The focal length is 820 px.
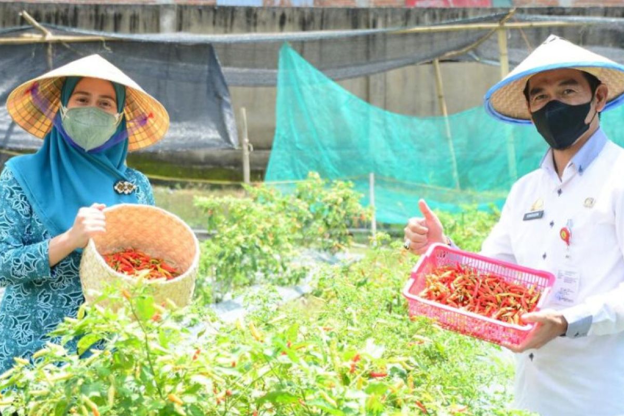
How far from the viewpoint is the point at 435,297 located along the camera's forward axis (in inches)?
102

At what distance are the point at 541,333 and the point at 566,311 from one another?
0.30 ft

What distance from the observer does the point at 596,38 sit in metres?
7.77

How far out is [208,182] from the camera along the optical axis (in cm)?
1173

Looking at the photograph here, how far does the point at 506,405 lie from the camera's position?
2.47 meters

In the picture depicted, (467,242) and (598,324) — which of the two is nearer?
(598,324)

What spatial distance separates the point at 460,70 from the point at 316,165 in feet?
19.6

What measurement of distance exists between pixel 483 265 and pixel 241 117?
948 cm

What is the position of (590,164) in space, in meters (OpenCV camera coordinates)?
(0.84, -0.13, 2.48)

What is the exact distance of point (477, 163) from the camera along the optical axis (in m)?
8.08

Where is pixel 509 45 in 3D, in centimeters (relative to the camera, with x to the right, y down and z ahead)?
(193, -158, 804)

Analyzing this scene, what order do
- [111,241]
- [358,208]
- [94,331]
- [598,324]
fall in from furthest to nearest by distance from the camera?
1. [358,208]
2. [111,241]
3. [598,324]
4. [94,331]

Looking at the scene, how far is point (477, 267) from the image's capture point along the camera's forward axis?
2.74 metres

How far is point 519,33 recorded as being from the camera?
7.95 m

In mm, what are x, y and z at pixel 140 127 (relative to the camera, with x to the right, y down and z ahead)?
(-647, -302, 3102)

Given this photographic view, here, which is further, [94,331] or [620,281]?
[620,281]

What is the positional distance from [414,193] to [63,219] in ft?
18.7

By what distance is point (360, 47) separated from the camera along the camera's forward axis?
310 inches

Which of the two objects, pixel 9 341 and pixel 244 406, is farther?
pixel 9 341

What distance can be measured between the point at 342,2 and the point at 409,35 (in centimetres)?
787

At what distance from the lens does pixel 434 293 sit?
8.55 feet

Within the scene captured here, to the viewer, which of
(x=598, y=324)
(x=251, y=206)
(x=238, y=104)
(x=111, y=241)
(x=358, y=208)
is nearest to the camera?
(x=598, y=324)

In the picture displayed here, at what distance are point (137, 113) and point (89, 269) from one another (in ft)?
2.95
